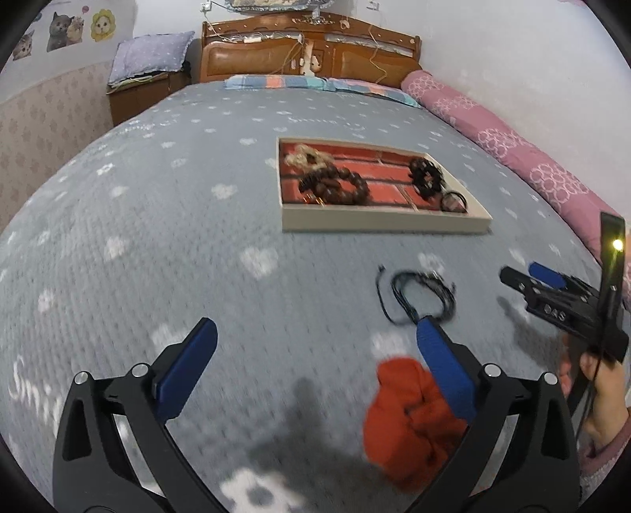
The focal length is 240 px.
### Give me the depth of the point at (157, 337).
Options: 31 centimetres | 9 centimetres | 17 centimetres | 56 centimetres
17 centimetres

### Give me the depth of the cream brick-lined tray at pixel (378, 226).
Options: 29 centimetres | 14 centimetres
29 centimetres

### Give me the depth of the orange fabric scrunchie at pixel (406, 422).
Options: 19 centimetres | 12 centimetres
12 centimetres

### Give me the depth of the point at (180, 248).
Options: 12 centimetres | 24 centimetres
24 centimetres

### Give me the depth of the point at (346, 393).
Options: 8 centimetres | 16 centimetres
16 centimetres

